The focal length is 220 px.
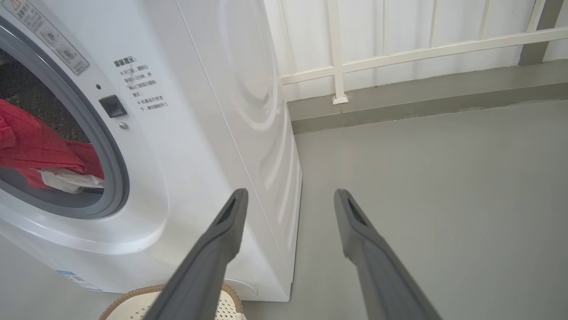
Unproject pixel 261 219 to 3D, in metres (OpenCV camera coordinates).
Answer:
(-0.037, 0.067, 0.359)

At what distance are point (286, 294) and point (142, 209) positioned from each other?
0.326 meters

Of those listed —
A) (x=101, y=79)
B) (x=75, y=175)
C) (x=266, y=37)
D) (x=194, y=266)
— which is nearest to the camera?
(x=194, y=266)

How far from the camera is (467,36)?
93.6 centimetres

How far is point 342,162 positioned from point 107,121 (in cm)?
76.0

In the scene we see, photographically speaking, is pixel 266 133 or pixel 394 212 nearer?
pixel 266 133

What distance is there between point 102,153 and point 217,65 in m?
0.186

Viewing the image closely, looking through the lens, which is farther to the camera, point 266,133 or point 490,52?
point 490,52

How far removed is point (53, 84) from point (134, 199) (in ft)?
0.583

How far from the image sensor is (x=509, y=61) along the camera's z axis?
1052mm

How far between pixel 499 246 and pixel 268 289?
0.540m

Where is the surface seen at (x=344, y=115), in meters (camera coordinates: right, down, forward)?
(0.291, -0.304, 1.045)

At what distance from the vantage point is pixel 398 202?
0.652 m

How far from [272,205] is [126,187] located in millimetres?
240

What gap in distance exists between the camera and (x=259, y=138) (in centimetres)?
38.9

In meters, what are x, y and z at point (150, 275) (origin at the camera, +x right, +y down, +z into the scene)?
(-0.289, 0.209, 0.467)

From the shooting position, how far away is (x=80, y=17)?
164mm

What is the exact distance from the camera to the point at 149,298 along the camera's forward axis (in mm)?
448

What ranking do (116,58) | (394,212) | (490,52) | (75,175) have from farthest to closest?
(490,52) → (394,212) → (75,175) → (116,58)

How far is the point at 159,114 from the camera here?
0.211m

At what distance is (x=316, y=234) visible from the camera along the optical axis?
0.632m

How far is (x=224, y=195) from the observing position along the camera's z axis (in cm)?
27.5
